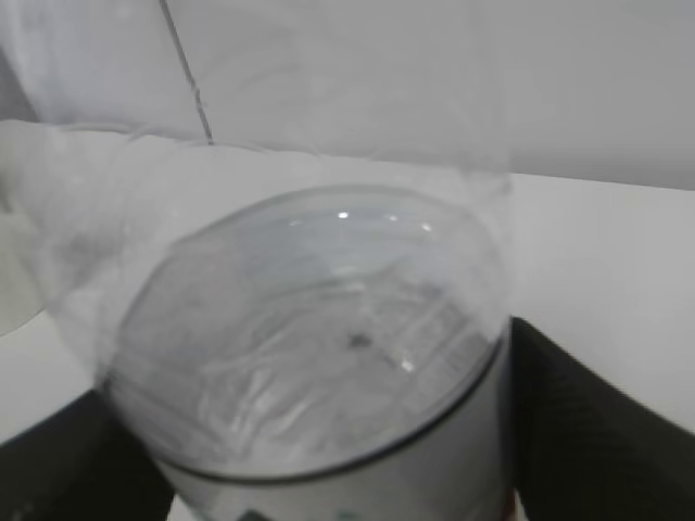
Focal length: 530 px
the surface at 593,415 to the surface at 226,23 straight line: 42.2cm
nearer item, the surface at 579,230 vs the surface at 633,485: The surface at 633,485
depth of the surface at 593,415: 7.8cm
